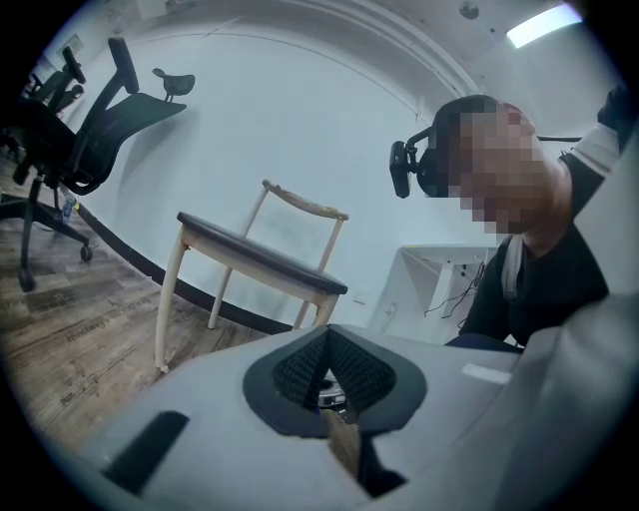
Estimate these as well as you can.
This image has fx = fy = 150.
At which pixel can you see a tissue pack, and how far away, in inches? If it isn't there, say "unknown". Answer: unknown
Estimate how far from the lens the whole chair at (261, 260) is. I need it in inches. Leave out the unit. If it isn't there, say "unknown". Answer: 9.9
